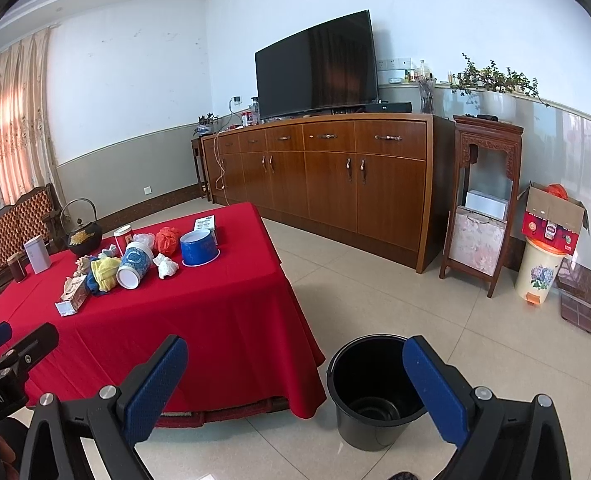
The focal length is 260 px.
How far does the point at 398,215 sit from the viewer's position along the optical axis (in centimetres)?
117.4

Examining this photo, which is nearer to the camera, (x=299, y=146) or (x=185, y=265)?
(x=185, y=265)

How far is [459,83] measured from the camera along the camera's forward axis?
0.981 metres

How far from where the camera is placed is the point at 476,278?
1064 millimetres

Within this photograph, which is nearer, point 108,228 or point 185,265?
point 185,265

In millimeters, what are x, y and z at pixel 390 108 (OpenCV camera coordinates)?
(466, -666, 1098)

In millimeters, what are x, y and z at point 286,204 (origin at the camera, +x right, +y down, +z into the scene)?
(-64, -253, 1794)

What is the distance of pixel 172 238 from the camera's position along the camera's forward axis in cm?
55.7

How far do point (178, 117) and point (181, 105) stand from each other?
0.164 metres

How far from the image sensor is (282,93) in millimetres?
1798

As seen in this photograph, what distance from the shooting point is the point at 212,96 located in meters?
2.791

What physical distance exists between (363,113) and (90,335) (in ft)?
4.324

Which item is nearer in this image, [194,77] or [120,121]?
[120,121]

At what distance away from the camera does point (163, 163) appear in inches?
104.43

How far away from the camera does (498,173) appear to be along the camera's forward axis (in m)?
1.016

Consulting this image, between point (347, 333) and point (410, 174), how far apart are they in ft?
2.436

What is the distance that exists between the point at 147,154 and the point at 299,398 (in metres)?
2.966
